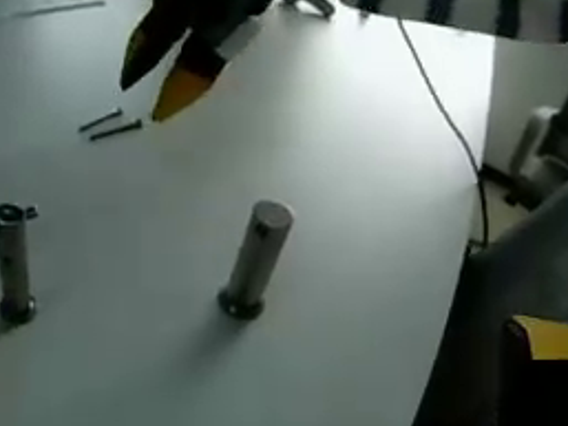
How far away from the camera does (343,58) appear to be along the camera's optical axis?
70.9 centimetres

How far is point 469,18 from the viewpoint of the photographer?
28.2cm

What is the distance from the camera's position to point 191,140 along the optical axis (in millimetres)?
374

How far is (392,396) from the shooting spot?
23.3cm

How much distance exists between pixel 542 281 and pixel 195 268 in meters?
0.221

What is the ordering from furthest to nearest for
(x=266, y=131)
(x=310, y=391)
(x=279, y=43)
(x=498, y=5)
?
(x=279, y=43) > (x=266, y=131) > (x=498, y=5) > (x=310, y=391)

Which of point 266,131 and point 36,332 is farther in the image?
point 266,131

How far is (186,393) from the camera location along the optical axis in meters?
0.201

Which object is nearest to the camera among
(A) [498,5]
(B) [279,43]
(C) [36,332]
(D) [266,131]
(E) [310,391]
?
(C) [36,332]

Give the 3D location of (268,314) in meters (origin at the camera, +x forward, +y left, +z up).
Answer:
(0.255, 0.008, -0.056)

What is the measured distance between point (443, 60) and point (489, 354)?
2.613 feet

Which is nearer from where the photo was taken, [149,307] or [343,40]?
[149,307]

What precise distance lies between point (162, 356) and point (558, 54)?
249.1 centimetres

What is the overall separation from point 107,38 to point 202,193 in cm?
30.0

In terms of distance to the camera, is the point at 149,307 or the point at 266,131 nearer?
the point at 149,307

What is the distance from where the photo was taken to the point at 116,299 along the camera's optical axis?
22.9cm

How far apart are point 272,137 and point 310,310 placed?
198 mm

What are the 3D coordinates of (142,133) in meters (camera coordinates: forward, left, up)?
(0.359, 0.113, 0.062)

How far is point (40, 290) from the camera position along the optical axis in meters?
0.214

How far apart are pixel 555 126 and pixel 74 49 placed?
1.547 m

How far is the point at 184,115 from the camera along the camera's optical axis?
0.402 metres

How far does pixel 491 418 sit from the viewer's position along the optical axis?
0.229 metres

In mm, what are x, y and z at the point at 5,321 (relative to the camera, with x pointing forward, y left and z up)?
(191, 129, -58)
